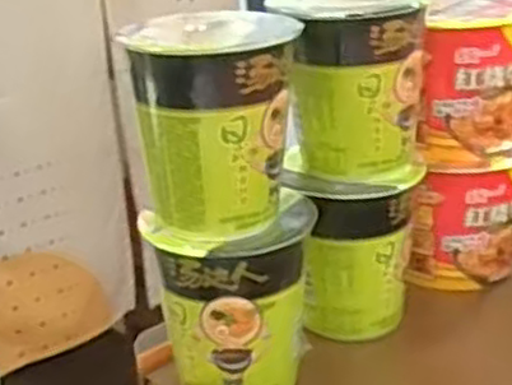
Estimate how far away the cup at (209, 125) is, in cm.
54.9
